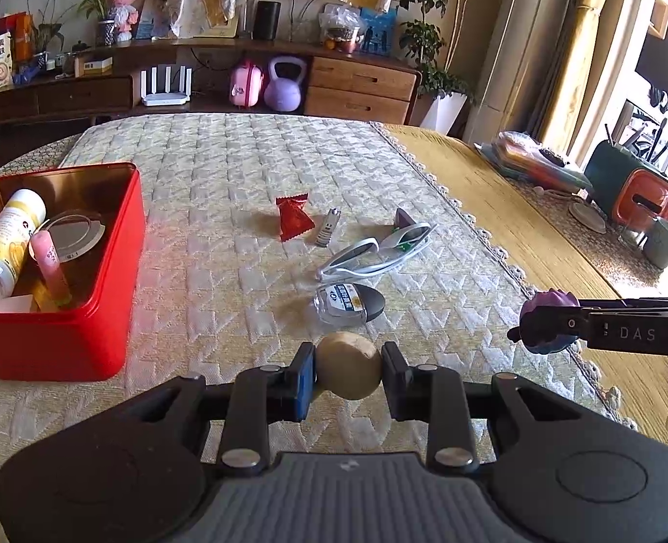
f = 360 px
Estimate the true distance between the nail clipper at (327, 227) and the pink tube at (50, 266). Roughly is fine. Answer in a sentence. Between the nail clipper at (327, 227) and the pink tube at (50, 266), the distance is 25 cm.
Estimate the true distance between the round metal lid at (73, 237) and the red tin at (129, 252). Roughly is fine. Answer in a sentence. Between the round metal lid at (73, 237) and the red tin at (129, 252), the distance is 6 cm.
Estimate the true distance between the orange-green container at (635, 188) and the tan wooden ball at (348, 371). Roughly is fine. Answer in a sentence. Between the orange-green container at (635, 188) and the tan wooden ball at (348, 371), the distance is 68 cm.
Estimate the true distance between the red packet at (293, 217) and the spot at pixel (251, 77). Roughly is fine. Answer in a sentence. Between the red packet at (293, 217) and the spot at pixel (251, 77), the distance is 142 cm.
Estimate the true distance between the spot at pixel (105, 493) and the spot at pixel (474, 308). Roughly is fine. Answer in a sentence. Between the spot at pixel (105, 493) and the spot at pixel (474, 308), the distance is 31 cm.
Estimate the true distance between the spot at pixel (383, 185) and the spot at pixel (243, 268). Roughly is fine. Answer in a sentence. Between the spot at pixel (383, 185) and the spot at pixel (243, 268), the distance is 24 cm.
